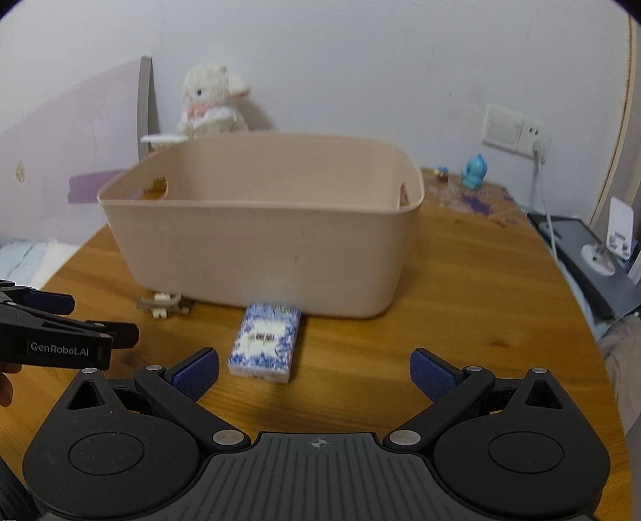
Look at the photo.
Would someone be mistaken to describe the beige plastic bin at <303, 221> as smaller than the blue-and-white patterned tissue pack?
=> yes
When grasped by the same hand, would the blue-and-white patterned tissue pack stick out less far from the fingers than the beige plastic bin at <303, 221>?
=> yes
